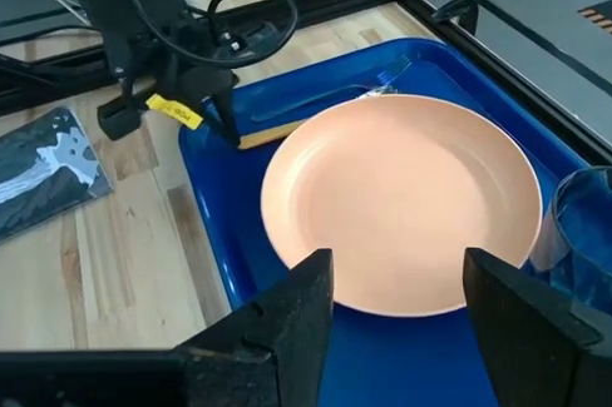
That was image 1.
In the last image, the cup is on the right.
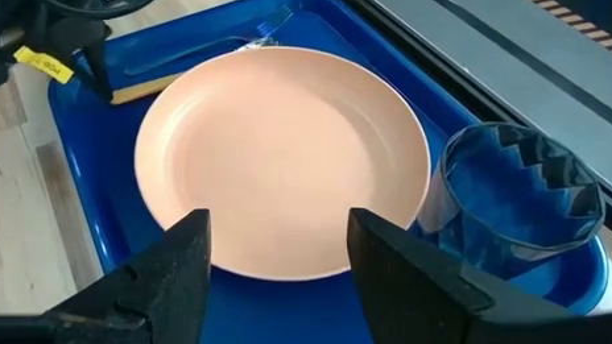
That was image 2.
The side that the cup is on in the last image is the right.
